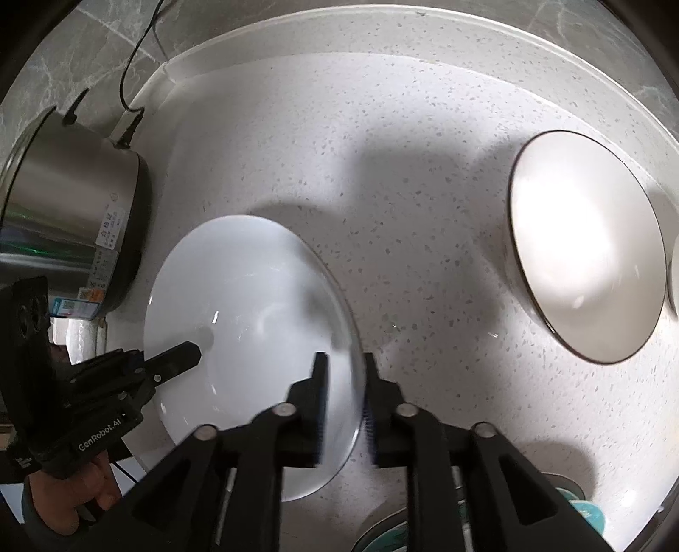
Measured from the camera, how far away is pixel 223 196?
8.07 inches

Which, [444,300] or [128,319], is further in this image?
[128,319]

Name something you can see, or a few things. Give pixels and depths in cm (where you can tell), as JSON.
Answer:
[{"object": "white dark-rimmed ceramic bowl", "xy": [585, 246]}, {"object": "speckled white stone tabletop", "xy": [382, 140], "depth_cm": 16.8}, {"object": "cylindrical cooker", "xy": [80, 212]}]

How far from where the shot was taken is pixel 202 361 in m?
0.18

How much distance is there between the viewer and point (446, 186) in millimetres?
152

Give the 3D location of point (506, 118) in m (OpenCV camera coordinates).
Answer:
(0.131, -0.141, 0.141)

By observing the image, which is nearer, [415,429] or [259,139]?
[415,429]

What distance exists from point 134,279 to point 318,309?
9.76 inches

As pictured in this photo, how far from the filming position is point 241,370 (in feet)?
0.57

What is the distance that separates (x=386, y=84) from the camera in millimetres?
173

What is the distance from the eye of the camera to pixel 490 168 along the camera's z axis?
144 mm

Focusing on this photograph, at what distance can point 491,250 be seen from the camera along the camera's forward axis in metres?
0.14

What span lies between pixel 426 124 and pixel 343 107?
73 mm

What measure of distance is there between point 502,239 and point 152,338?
0.26 meters

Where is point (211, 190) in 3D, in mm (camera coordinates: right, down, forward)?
(-123, -99, 212)

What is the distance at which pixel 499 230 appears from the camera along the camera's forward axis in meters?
0.14

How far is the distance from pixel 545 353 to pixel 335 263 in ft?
0.49

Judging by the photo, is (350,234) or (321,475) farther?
(350,234)
